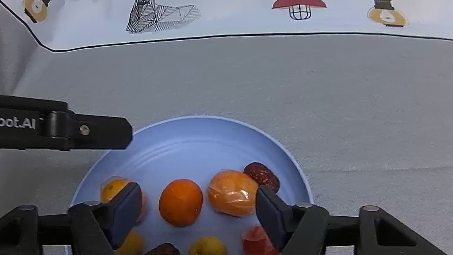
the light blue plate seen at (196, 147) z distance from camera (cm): 27.6
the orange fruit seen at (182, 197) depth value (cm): 21.6
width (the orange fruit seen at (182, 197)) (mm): 32
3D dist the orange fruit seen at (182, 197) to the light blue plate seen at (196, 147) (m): 0.069
